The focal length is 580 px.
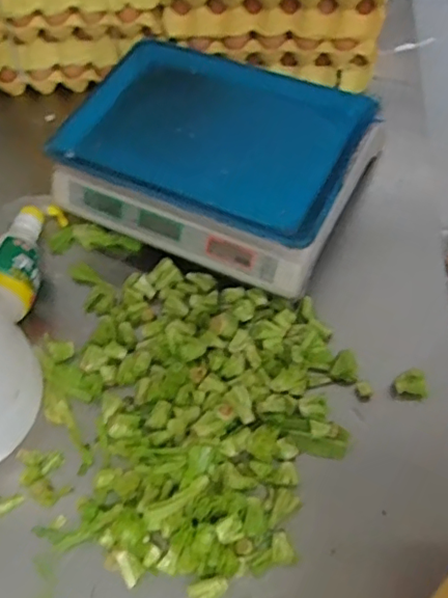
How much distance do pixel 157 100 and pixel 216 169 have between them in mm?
114

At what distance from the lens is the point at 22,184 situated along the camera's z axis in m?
0.920

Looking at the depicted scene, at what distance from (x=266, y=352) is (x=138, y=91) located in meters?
0.348

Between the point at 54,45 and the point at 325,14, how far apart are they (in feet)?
1.237

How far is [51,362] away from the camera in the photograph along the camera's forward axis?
2.074ft

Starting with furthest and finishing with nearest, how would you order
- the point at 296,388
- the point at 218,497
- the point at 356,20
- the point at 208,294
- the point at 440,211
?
1. the point at 440,211
2. the point at 356,20
3. the point at 208,294
4. the point at 296,388
5. the point at 218,497

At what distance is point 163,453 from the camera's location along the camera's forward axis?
22.00 inches

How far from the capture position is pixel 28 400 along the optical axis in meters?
0.565

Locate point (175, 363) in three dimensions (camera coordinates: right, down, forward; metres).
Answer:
(-0.051, 0.069, 0.614)

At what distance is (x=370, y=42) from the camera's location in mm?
827

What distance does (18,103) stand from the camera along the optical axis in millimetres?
909

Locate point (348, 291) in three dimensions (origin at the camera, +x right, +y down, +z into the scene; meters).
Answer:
(0.153, -0.009, 0.725)

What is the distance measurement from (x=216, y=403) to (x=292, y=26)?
52.9 centimetres

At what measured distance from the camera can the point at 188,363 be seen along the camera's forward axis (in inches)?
24.02

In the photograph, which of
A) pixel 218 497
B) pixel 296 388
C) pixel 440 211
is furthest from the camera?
pixel 440 211

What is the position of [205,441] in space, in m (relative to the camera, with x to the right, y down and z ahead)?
(-0.017, 0.136, 0.554)

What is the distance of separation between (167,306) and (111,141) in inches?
8.05

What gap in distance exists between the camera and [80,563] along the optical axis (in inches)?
20.68

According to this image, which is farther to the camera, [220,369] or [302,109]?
[302,109]

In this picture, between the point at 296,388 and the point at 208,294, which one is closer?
the point at 296,388

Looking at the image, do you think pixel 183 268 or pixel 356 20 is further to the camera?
pixel 356 20

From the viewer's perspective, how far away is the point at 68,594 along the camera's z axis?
513mm

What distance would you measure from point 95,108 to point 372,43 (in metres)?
0.402
